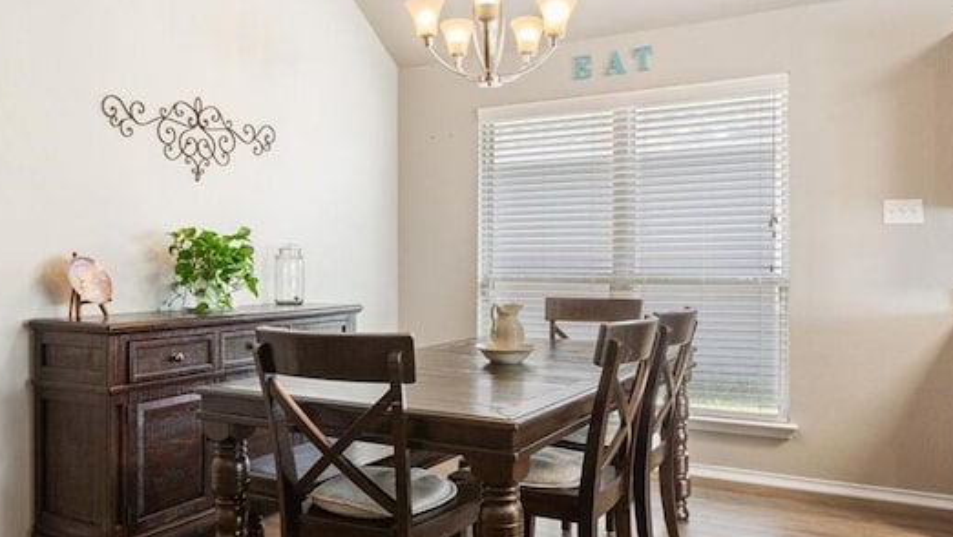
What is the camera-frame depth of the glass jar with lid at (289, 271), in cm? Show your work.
Opposite edges: (289, 244), (289, 305)
Actual size across the line of sight ≈ 32.5 cm
Size in the image = 305 - 244 = 61 px
Focal length ≈ 760 px
Distance = focal length · actual size / size in the image = 760 · 32.5 / 61 = 404.9 cm
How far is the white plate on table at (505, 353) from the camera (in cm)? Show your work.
Opposite edges: (477, 348), (533, 347)
Actual size across the line of sight ≈ 19.6 cm
Size in the image = √((533 - 477)² + (348 - 347)²) = 56 px
Distance = focal length · actual size / size in the image = 760 · 19.6 / 56 = 266.0 cm
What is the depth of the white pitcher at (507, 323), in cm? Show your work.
Opposite edges: (507, 302), (507, 349)
Actual size across the line of sight ≈ 16.6 cm
Size in the image = 349 - 302 = 47 px
Distance = focal length · actual size / size in the image = 760 · 16.6 / 47 = 268.4 cm
